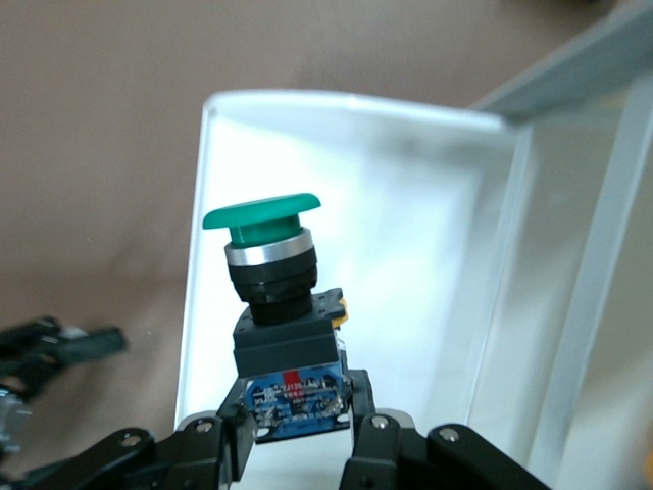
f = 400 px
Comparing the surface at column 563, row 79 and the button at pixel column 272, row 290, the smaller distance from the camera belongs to the button at pixel column 272, row 290.
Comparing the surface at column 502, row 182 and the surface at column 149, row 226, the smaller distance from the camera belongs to the surface at column 502, row 182.
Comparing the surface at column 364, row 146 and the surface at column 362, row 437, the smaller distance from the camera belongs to the surface at column 362, row 437.
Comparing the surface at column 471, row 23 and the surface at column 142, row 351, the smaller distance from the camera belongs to the surface at column 471, row 23.
